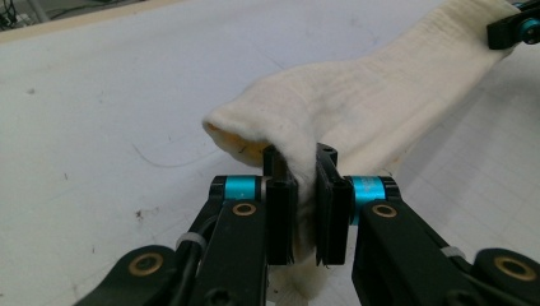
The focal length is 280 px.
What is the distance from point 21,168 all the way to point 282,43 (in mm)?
239

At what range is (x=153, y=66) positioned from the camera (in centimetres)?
25.0

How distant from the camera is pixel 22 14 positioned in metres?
1.548

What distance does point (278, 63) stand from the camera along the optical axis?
0.264 metres

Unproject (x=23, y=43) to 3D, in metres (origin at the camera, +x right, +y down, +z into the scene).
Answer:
(-0.237, -0.105, 0.264)

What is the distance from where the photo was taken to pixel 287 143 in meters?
0.089

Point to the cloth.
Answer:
(357,103)

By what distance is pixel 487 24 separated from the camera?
237 mm

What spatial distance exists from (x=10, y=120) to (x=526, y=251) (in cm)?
34.5

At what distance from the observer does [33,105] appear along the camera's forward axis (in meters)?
0.210

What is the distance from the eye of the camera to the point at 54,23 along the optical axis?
315 millimetres

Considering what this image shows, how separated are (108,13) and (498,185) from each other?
0.413m

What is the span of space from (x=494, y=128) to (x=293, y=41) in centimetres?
19.9

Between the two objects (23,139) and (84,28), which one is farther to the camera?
(84,28)

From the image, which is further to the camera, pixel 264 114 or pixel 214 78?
pixel 214 78

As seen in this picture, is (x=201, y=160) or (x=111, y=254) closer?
(x=111, y=254)

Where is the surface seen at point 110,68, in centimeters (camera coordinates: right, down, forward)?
(-14.3, -7.6, 24.6)

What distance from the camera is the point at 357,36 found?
309mm
